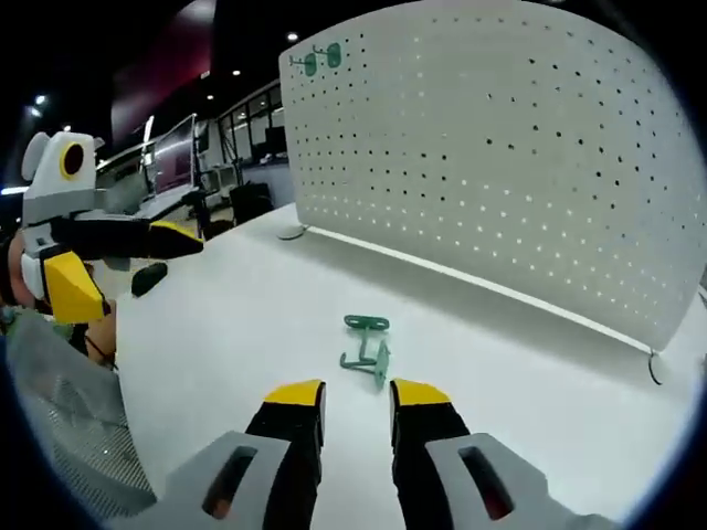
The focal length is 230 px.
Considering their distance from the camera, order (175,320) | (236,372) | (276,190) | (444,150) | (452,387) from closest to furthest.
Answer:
(452,387) → (236,372) → (444,150) → (175,320) → (276,190)

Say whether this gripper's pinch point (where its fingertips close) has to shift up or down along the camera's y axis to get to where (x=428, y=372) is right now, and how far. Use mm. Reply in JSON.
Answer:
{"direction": "down", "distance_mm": 31}

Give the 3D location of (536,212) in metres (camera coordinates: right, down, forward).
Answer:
(0.190, -0.064, 0.188)

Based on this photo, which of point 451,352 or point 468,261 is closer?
point 451,352

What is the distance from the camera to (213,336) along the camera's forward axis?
0.753 ft

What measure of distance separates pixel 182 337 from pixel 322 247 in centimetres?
26.0

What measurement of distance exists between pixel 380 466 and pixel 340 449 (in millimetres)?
31

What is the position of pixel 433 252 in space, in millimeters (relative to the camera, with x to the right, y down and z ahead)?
(103, -28, 303)

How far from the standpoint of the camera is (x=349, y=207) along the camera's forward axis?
35.8 centimetres

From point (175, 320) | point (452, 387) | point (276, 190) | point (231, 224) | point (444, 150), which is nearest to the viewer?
point (452, 387)

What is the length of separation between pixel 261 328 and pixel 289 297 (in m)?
0.06

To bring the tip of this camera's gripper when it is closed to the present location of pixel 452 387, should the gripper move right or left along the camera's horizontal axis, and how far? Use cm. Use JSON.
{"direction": "right", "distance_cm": 6.8}

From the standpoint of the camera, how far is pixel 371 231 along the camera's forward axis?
355 millimetres

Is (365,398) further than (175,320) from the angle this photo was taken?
No

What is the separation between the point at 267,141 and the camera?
233.6 centimetres

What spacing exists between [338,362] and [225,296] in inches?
7.83

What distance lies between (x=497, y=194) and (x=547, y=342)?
171mm

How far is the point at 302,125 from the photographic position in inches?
13.01

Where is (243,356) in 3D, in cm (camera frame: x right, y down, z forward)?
(-11.5, 8.4, 20.7)

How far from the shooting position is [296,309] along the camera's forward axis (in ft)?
0.86

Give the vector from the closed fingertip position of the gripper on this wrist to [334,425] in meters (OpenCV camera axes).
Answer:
(-0.029, 0.060, 0.021)

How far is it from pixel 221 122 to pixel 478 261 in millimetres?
6797

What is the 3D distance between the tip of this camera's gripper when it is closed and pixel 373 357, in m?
0.08

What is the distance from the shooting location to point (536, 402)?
133 millimetres

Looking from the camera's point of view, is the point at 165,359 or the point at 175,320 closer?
the point at 165,359

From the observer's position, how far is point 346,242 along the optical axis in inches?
15.67

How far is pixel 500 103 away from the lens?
15.4cm
